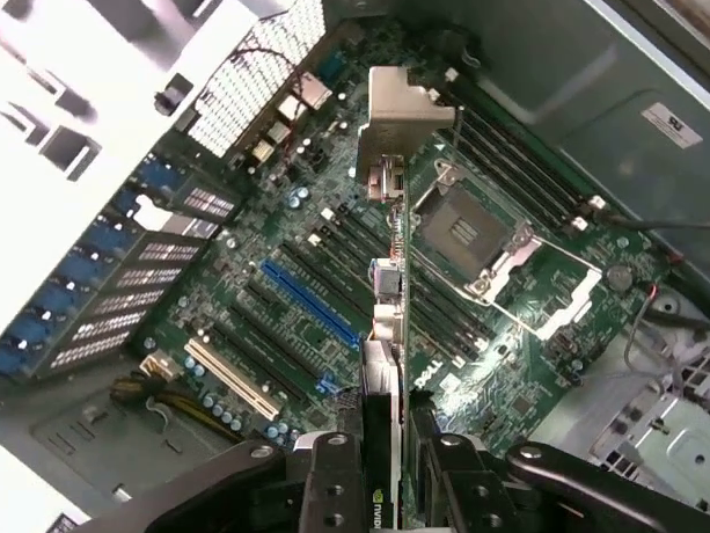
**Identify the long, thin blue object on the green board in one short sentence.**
It is an expansion slot.

**What distance is the CPU socket at (465, 233) from the camera at?**
13.7 inches

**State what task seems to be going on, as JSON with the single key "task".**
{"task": "installing or removing a card in a desktop computer"}

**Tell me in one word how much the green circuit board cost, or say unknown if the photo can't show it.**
Unknown

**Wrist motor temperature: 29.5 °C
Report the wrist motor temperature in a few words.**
29.5 °C

